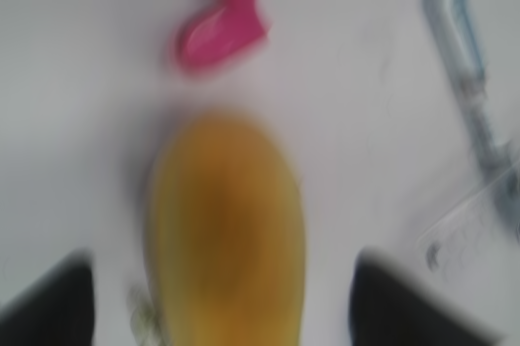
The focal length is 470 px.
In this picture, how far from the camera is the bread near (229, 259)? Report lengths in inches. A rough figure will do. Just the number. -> 6
